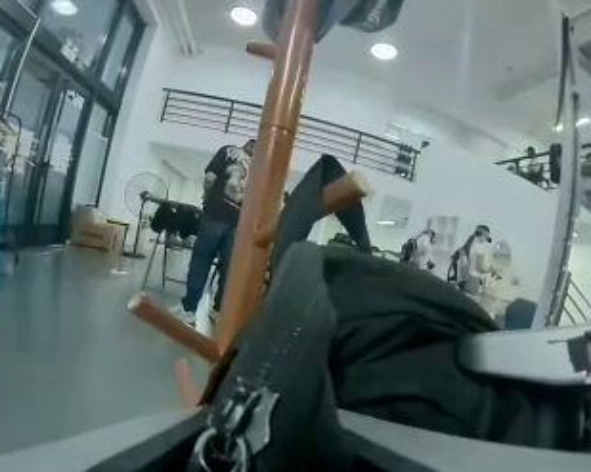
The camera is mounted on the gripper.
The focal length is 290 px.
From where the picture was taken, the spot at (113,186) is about 4.5m away.
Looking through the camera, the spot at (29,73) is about 2.3m away.
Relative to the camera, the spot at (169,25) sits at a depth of 4.9m.
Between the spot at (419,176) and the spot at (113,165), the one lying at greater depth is the spot at (419,176).
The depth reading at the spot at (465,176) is 4.8m.
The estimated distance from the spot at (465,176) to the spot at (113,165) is 6.2m.
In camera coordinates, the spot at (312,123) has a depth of 5.8m.
